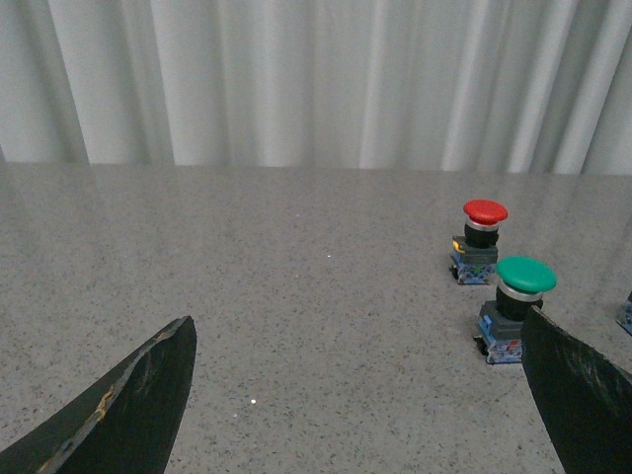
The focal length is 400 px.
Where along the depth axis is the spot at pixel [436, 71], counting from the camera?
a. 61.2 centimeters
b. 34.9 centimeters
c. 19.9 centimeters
a
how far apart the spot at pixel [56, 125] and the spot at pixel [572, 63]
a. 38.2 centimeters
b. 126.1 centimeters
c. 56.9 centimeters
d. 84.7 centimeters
d
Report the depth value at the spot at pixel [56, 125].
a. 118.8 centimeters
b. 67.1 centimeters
b
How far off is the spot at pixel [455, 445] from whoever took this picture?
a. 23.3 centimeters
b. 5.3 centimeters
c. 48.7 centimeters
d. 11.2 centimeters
a
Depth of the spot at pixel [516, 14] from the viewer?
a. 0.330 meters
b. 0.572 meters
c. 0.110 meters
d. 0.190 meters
b
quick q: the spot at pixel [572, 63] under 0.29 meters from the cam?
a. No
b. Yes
a
